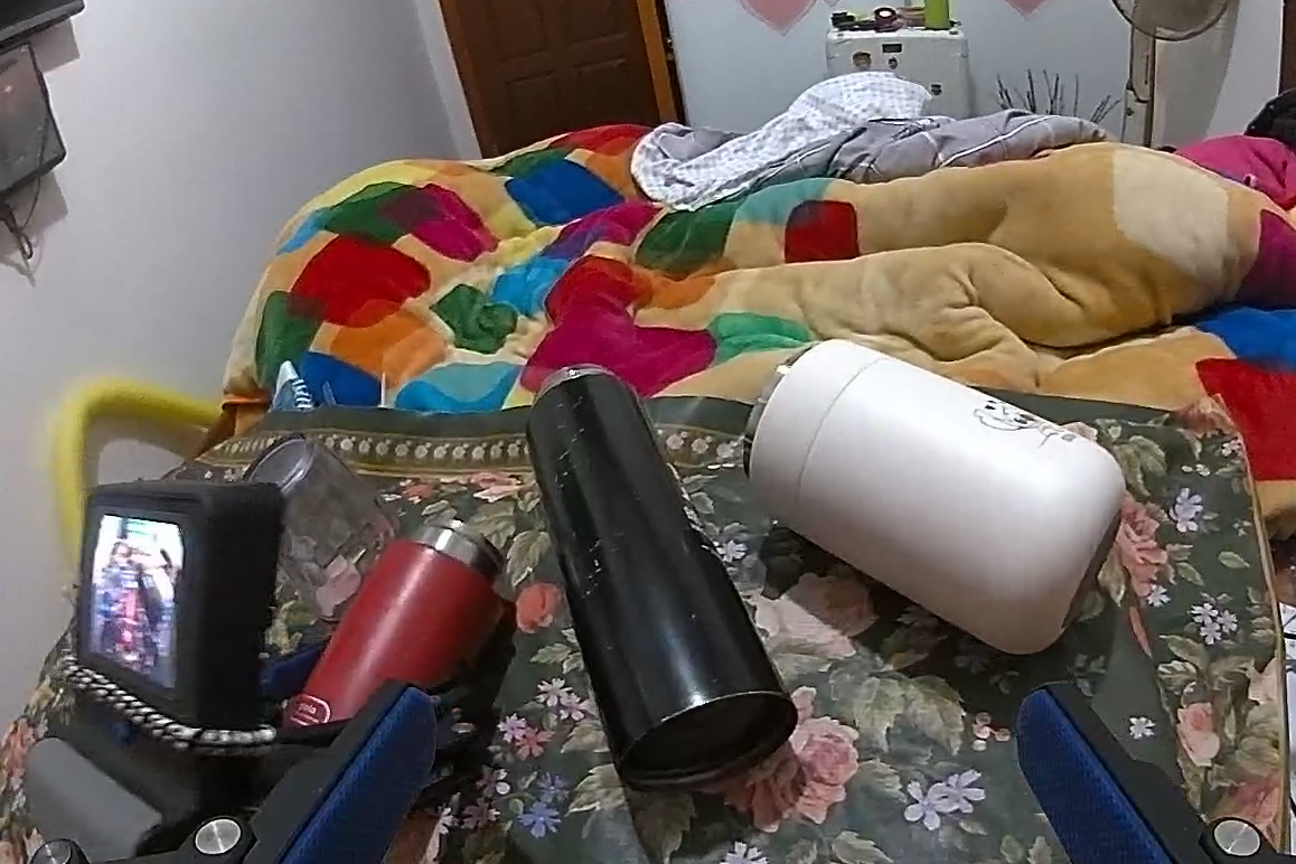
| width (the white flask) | 7.5 cm. |
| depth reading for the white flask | 21.4 cm. |
